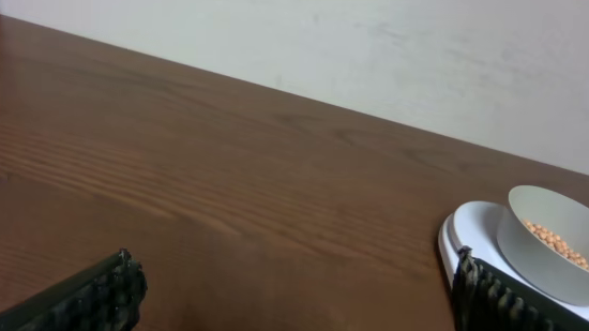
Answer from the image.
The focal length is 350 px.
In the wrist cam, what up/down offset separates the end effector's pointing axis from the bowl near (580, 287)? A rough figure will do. 14 cm down.
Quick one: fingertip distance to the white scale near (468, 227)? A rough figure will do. Approx. 30 cm.
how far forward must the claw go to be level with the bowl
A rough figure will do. Approx. 12 cm.
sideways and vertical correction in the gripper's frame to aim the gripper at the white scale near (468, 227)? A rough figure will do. 16 cm right; 14 cm down.
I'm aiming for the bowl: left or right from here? Right.
